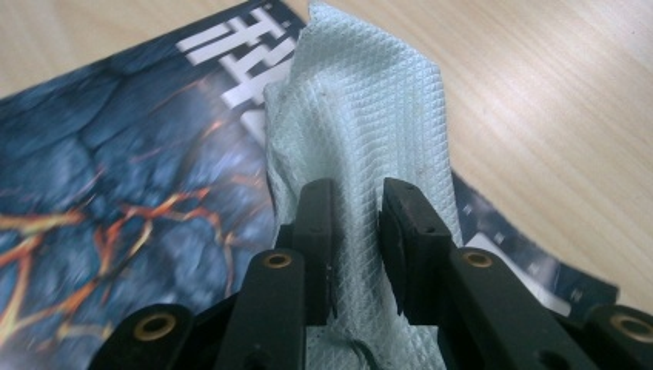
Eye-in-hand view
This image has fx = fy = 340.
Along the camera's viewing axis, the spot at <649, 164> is 16.3 cm out.
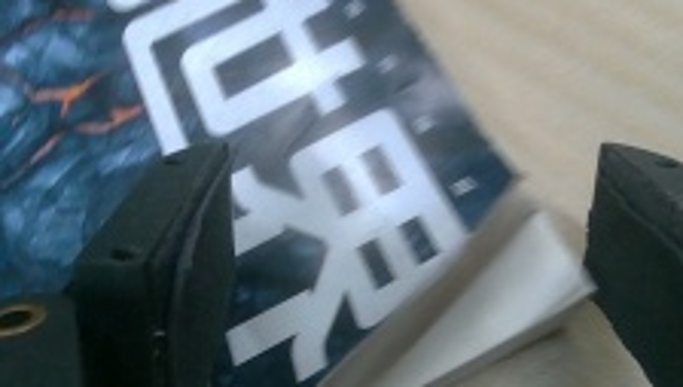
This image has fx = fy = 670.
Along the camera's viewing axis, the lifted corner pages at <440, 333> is 11.3 cm out.
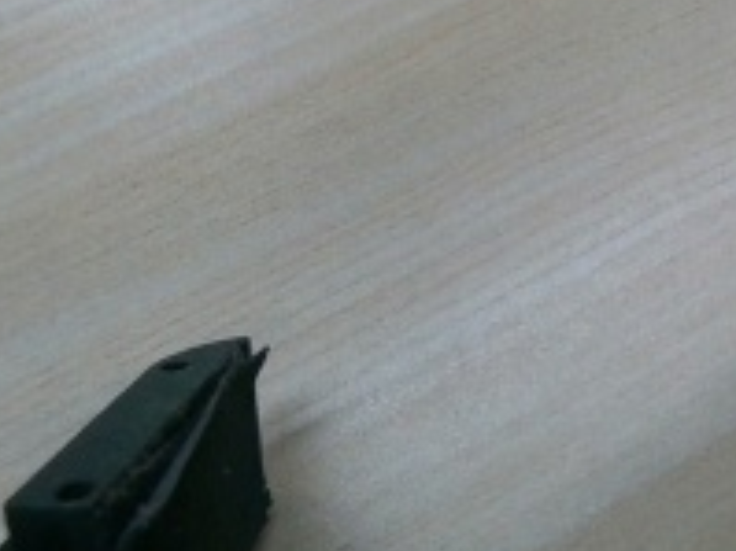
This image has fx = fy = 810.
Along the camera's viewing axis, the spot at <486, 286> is 11.4 cm out.
